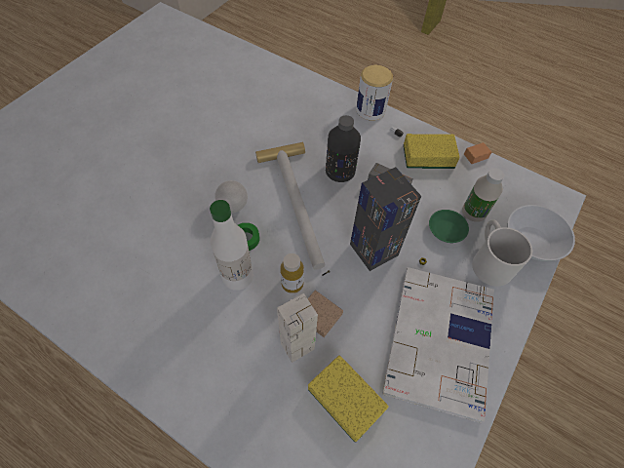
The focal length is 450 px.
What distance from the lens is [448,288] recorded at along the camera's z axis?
2.783 ft

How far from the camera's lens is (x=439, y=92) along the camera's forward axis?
2452 millimetres

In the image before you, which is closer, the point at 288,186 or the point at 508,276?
the point at 508,276

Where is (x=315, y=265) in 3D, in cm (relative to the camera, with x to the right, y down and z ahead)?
(0.7, 6.1, 86.1)

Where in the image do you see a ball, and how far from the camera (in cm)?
(232, 195), 89.4 cm

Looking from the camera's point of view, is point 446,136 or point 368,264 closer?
point 368,264

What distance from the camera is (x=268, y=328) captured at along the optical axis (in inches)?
32.10

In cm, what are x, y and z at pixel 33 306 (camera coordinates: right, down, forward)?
(-51.4, 13.4, 82.6)

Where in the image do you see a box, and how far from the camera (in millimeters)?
[297, 327], 648 millimeters

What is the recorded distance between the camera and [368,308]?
0.840 meters

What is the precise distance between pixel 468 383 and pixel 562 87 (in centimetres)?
233.7

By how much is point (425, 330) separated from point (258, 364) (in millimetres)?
303

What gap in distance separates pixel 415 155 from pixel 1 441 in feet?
5.316

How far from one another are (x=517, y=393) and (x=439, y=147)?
108.8cm

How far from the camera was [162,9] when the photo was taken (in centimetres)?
131.7

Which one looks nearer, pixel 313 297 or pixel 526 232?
pixel 313 297

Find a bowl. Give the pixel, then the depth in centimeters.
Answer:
(543, 231), 93.2 centimeters

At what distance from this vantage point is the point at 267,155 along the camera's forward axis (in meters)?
1.001

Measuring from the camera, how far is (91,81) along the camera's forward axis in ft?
3.764

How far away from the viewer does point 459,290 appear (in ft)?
2.778
